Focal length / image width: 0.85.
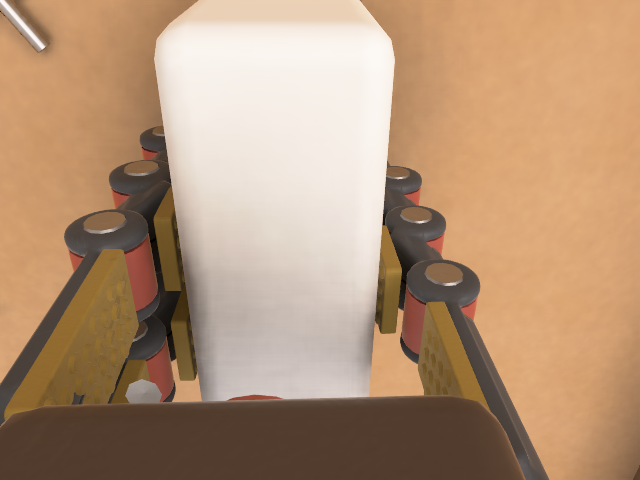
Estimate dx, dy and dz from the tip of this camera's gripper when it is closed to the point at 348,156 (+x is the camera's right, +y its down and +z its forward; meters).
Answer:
(0.015, 0.001, -0.079)

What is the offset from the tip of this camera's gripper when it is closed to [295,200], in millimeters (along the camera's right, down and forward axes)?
(6, 8, -76)

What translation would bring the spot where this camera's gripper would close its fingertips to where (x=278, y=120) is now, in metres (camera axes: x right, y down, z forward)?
(0.004, -0.004, -0.083)

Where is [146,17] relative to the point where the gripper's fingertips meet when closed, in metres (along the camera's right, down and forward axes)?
(-0.044, -0.054, 0.001)

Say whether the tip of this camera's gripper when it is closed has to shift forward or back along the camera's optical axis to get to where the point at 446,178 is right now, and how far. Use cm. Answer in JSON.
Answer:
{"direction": "forward", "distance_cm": 3.4}

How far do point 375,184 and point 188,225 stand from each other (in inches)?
1.30

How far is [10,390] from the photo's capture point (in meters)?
0.067

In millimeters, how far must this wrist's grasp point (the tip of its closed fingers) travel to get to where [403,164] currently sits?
52

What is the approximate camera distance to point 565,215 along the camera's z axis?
0.212 m

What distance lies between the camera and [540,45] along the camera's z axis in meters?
0.179

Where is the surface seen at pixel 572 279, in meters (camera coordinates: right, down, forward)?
(0.106, 0.017, 0.228)

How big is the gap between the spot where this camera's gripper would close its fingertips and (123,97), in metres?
0.065

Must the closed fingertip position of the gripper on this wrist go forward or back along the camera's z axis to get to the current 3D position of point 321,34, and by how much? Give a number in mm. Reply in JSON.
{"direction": "back", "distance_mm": 87}

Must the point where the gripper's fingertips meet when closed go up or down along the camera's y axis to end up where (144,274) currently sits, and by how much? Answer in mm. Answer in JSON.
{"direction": "down", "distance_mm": 21}

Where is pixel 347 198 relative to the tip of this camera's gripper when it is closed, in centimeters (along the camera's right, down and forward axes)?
(1.5, 0.7, -7.5)

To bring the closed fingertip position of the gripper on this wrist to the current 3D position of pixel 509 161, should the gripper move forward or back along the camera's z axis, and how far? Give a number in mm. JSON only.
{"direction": "forward", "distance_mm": 31}

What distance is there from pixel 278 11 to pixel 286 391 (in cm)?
7.4

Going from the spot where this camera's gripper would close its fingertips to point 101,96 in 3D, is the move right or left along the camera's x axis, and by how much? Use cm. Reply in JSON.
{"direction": "left", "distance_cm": 6.2}

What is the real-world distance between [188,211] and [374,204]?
0.032 m

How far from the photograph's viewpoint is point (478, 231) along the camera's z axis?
214 millimetres
